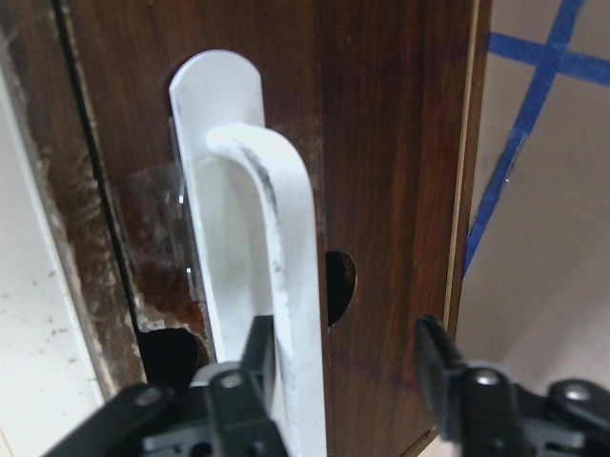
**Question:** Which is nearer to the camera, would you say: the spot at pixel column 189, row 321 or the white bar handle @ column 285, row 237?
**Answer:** the white bar handle @ column 285, row 237

